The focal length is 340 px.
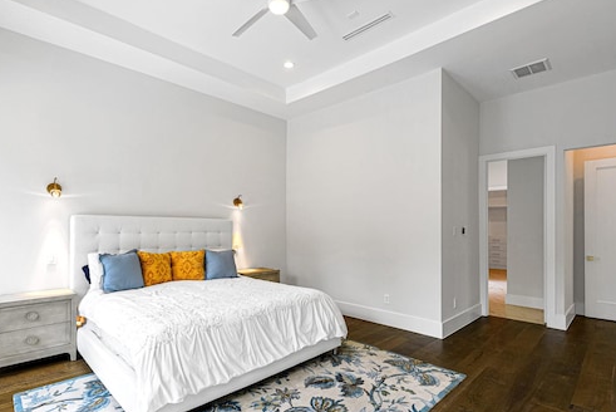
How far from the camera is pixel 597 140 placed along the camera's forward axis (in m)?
4.39

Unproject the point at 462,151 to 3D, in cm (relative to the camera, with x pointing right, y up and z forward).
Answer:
(204, 70, 468)

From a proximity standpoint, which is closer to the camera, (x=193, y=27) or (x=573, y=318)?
(x=193, y=27)

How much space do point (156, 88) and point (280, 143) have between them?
7.13ft

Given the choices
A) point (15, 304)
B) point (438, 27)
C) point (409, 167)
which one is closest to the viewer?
point (15, 304)

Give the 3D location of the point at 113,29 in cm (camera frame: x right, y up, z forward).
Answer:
(-196, 175, 345)

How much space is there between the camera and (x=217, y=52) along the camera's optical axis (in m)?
4.15

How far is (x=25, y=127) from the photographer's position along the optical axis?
10.8 ft

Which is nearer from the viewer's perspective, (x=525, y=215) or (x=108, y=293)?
(x=108, y=293)

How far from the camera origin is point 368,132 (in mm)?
4841

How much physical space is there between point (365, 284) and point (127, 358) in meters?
3.25

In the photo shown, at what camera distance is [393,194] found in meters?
4.52

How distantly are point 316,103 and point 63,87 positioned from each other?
3210mm

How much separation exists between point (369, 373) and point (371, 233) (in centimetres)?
211

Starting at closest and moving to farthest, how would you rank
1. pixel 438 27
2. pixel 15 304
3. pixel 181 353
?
pixel 181 353, pixel 15 304, pixel 438 27

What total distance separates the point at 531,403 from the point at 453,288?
1871 millimetres

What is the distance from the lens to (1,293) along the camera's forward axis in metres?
3.04

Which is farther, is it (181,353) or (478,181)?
(478,181)

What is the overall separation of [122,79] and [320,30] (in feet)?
7.77

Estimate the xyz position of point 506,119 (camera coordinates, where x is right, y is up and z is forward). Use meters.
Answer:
(2.78, 1.19, 5.03)

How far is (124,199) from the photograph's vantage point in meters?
3.97

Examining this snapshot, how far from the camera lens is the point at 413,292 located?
4240mm

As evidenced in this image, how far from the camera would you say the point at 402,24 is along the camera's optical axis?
3.68m
